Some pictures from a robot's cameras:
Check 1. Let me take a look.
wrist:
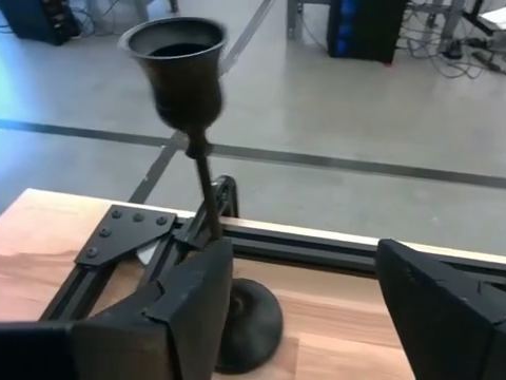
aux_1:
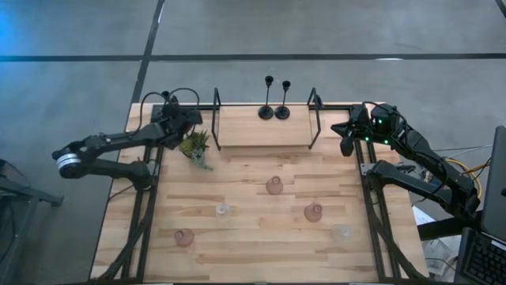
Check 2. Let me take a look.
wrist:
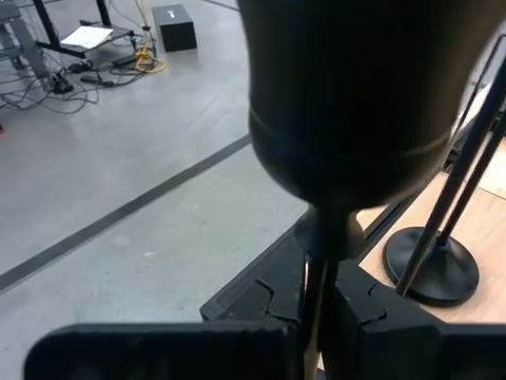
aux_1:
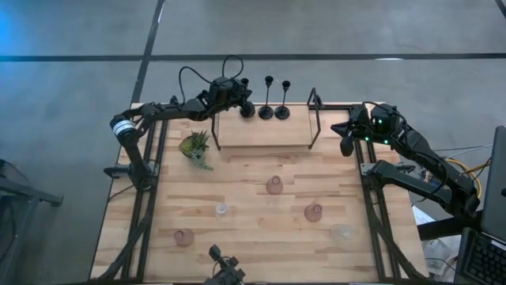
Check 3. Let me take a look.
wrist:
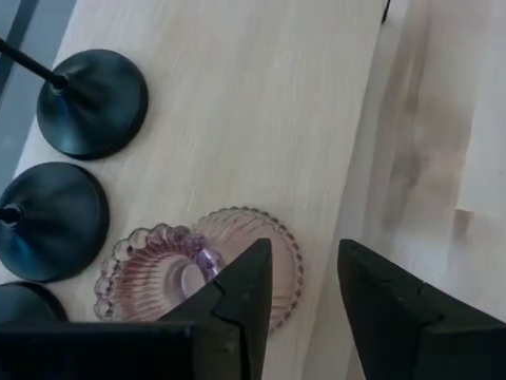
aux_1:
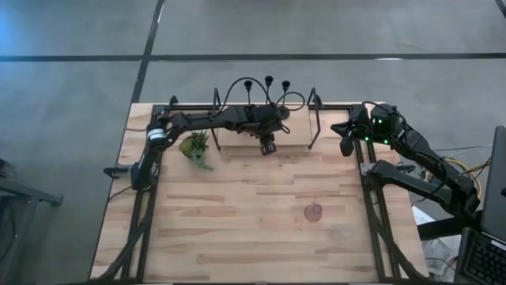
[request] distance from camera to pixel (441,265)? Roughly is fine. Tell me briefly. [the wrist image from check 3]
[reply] Pixel (441,265) has a depth from the camera of 0.2 meters.
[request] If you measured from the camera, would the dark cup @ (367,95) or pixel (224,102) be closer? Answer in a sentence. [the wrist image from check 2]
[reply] Comparing the dark cup @ (367,95) and pixel (224,102), the smaller distance from the camera belongs to the dark cup @ (367,95).
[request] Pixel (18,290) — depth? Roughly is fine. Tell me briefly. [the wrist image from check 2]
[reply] The camera sees pixel (18,290) at a depth of 1.3 meters.
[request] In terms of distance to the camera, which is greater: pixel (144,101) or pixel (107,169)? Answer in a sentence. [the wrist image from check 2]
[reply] Measured from the camera, the farther of pixel (144,101) and pixel (107,169) is pixel (144,101).
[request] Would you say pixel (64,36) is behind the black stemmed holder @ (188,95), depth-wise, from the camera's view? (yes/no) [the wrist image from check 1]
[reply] Yes.
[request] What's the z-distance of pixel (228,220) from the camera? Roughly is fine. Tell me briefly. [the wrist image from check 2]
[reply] The z-distance from the camera to pixel (228,220) is 1.5 meters.
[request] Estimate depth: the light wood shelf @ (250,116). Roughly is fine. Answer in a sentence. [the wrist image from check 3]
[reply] The camera depth at the light wood shelf @ (250,116) is 0.2 meters.
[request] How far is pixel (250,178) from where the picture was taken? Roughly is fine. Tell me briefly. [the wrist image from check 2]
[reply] The z-distance from the camera to pixel (250,178) is 1.7 meters.
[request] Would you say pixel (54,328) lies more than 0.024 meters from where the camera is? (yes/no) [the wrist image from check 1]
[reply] Yes.
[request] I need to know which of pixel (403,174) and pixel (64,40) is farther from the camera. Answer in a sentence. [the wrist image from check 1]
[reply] As for pixel (403,174) and pixel (64,40), the farther away is pixel (64,40).
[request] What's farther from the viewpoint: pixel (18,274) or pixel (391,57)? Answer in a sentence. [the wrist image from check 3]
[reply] Checking pixel (18,274) against pixel (391,57), the farther from the camera turns out to be pixel (391,57).
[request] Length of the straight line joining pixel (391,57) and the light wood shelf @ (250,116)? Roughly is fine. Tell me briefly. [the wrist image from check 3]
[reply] Straight-line distance, pixel (391,57) to the light wood shelf @ (250,116): 0.1 meters.
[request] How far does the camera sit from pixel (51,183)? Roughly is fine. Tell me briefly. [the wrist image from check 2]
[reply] The range from the camera to pixel (51,183) is 1.7 meters.
